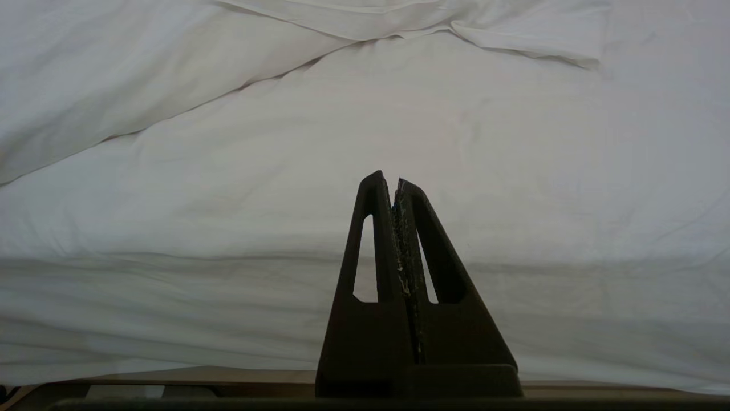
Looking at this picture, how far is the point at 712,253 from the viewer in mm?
263

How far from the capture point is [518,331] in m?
0.322

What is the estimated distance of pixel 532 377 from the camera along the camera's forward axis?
1.297ft

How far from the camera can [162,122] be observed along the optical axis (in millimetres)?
300

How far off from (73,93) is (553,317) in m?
0.404

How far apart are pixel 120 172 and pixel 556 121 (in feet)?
1.168

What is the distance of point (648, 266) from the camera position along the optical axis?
27.0cm

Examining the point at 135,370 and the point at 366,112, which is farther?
the point at 135,370

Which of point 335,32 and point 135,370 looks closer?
point 335,32

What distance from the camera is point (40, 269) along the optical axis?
294 mm

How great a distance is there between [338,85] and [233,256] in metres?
0.175

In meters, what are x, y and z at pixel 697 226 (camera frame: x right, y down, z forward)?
(0.239, 0.014, 0.265)

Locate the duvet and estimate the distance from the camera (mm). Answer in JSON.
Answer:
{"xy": [342, 142], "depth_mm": 292}

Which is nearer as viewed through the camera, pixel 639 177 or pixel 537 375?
pixel 639 177

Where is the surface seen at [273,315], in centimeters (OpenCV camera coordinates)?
(-8.1, 9.4, 32.0)

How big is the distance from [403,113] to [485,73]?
10.4 cm

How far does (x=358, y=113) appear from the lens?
12.18 inches

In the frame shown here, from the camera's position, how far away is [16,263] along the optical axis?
0.286 metres
